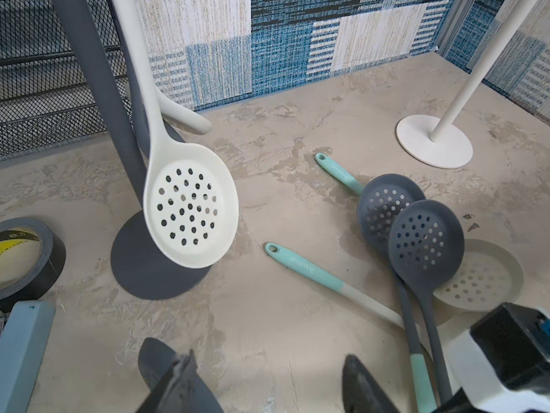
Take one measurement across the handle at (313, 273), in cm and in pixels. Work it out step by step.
Physical size ~ 18.9 cm
Edges: (264, 245), (402, 324)
Size in the image = sqrt((402 - 264)**2 + (324 - 245)**2) = 159 px
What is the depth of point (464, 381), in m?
0.15
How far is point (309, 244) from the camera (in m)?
0.40
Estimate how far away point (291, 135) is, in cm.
52.9
